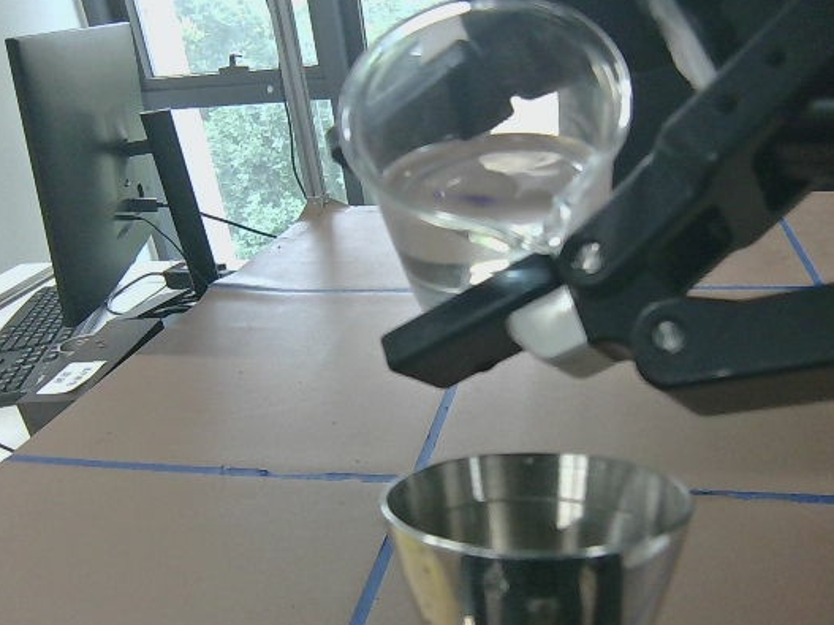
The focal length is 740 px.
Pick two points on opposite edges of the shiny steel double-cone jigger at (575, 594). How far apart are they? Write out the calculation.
Physical span ≈ 6.3 cm
Endpoints: (412, 594), (665, 594)
Span in the image = 665 − 412 = 253 px
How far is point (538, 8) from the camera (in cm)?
14.0
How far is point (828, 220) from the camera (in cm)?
107.3
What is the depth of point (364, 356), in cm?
81.4
